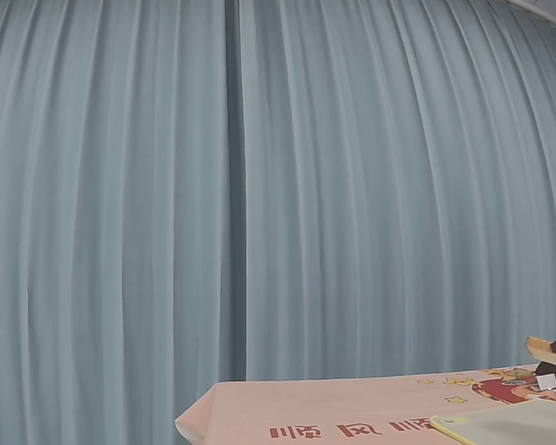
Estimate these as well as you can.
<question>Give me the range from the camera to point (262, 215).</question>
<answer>Approximately 1235 millimeters.</answer>
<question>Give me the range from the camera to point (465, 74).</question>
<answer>Approximately 1615 millimeters.</answer>
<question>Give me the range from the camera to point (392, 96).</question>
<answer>Approximately 1496 millimeters.</answer>
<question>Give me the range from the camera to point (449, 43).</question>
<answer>Approximately 1656 millimeters.</answer>
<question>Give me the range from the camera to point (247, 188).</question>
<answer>Approximately 1237 millimeters.</answer>
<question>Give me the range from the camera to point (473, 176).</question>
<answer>Approximately 1441 millimeters.</answer>
